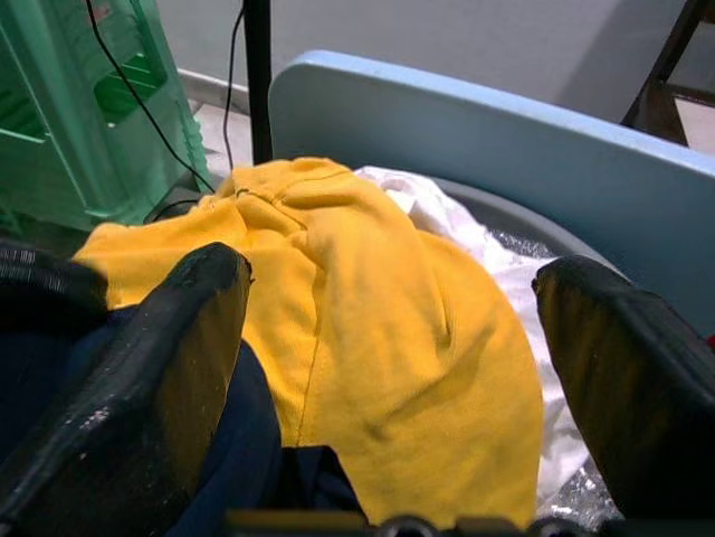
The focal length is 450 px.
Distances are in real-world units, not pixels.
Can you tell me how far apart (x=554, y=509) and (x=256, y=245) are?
0.181m

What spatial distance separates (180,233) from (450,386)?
14.4cm

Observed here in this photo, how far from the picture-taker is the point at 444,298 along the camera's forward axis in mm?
178

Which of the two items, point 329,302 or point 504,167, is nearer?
point 329,302

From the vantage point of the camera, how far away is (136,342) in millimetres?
63

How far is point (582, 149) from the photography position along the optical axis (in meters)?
0.249

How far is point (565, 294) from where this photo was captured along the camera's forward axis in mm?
90

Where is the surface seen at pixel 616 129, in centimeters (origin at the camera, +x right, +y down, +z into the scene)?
(14.6, -7.5, 24.8)

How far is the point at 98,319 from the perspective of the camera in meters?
0.177

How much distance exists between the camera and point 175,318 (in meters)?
0.067

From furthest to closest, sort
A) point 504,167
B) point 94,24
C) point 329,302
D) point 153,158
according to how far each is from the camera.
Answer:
1. point 153,158
2. point 94,24
3. point 504,167
4. point 329,302

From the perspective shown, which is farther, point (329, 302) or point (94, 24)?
point (94, 24)

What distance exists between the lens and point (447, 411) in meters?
0.164

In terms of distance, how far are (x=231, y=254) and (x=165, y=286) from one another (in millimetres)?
21

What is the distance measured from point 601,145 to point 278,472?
23.2 cm

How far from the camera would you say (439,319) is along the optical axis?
0.171 metres

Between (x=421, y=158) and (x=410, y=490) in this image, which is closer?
(x=410, y=490)

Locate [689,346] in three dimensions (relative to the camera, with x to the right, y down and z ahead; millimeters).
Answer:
(48, 12, 63)

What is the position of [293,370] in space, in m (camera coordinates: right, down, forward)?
(-0.025, 0.043, 0.179)

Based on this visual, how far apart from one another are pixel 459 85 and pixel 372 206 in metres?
0.110

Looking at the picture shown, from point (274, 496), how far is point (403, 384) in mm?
57

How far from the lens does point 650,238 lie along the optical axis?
0.866ft

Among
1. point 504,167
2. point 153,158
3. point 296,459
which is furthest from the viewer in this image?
point 153,158
